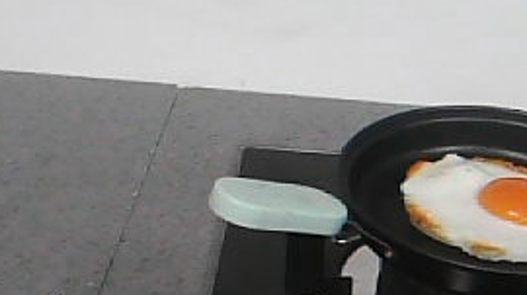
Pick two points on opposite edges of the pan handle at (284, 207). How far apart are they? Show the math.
Actual size ≈ 6.2 cm
Edge pixels: (209, 198), (347, 215)
Size in the image = √((347 - 209)² + (215 - 198)²) = 139 px
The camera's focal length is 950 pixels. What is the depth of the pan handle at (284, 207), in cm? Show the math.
Depth = focal length × actual size / size in the image = 950 × 6.2 / 139 = 42.4 cm
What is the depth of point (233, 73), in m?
0.743
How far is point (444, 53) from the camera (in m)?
0.734
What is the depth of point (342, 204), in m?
0.429
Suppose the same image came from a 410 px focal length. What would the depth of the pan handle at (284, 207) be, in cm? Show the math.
Depth = focal length × actual size / size in the image = 410 × 6.2 / 139 = 18.3 cm
